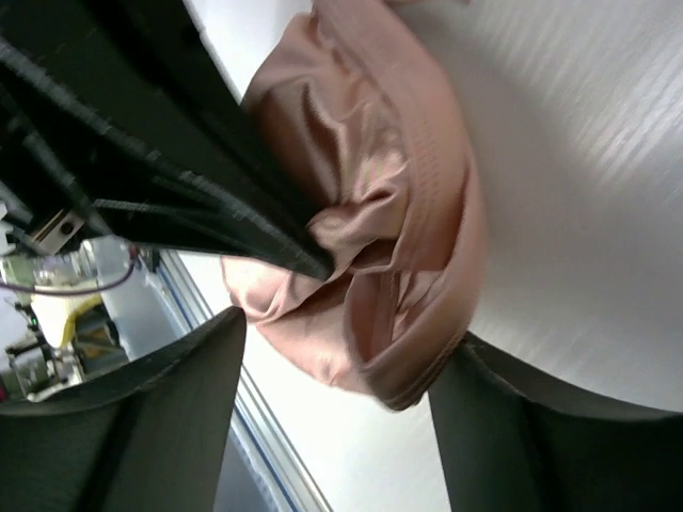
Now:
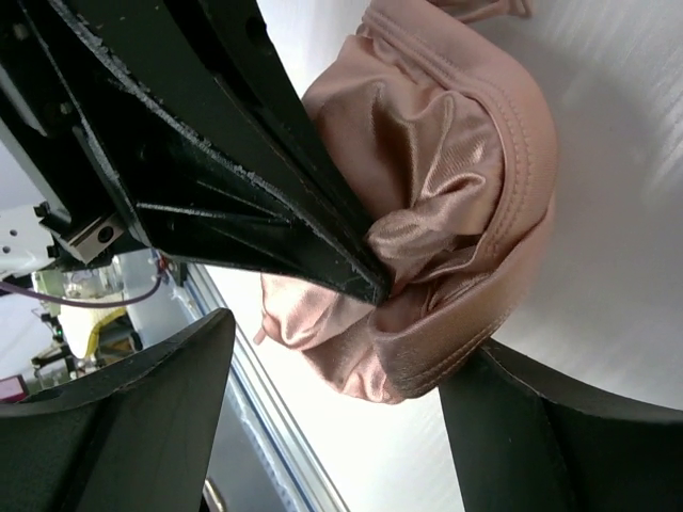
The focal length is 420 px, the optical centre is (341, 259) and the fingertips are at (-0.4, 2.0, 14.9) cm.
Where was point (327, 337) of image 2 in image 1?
[284, 311]
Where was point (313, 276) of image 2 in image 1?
[267, 259]
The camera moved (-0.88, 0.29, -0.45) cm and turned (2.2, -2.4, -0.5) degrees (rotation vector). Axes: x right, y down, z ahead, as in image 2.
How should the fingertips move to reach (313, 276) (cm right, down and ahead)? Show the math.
Match in image 1: (267, 259)
Lens distortion: small
Corrected for the turn = (267, 259) rotated by (-2.2, 2.4, 0.5) degrees = (285, 275)
Disparity in x = 285 - 313 = -28 px
Pixels from centre = 285 - 341 = -56 px
Depth = (focal length * move right - pixels from centre * move ahead) / disparity = (420 * (-0.88) - (-56) * (-0.45)) / (-28) = (-369.6 - 25.2) / (-28) = -394.8 / (-28) = 14.1 cm
Right of the camera = (x - centre x) * depth / focal length = (313 - 341) * 14.1 / 420 = -0.9 cm
Down from the camera = (y - centre y) * depth / focal length = (276 - 259) * 14.1 / 420 = 0.6 cm
Offset = (right, down, depth) - fingertips = (-0.9, 0.6, 14.1) - (-0.4, 2.0, 14.9) = (-0.5, -1.4, -0.8) cm
Would closing now pinch that exact spot? maybe
